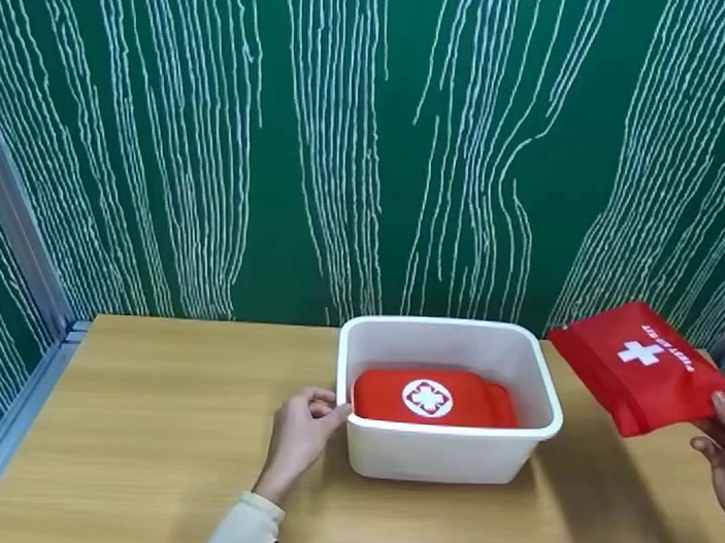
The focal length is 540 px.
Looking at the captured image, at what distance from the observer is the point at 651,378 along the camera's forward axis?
23.95 inches

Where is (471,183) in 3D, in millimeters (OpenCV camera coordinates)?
(158, -127, 807)

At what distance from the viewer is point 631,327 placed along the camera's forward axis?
2.261 ft

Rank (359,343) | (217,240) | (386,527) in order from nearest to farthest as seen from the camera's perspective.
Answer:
(386,527), (359,343), (217,240)

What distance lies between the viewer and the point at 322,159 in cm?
78.7

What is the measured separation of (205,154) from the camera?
787 mm

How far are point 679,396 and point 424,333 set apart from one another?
330 mm

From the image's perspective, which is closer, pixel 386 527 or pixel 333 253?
pixel 386 527

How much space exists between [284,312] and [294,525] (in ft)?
1.28

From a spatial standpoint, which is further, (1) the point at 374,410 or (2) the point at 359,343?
(2) the point at 359,343

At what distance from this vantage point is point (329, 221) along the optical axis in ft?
2.79

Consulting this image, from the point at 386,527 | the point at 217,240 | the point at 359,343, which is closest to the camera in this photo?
the point at 386,527

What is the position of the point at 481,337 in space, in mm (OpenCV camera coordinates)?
(177, 98, 812)

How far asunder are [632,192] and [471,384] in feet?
1.19

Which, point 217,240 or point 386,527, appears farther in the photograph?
point 217,240

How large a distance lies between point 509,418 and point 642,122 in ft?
1.44

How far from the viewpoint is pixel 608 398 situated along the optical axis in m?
0.60

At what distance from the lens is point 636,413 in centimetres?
57.6

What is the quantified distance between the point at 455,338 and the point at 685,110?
42.3 centimetres

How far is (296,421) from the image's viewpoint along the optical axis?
1.934 ft

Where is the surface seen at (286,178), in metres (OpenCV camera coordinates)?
(-0.112, -0.137, 0.806)

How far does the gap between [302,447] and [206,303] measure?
0.47 metres

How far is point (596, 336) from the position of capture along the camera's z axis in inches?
27.23
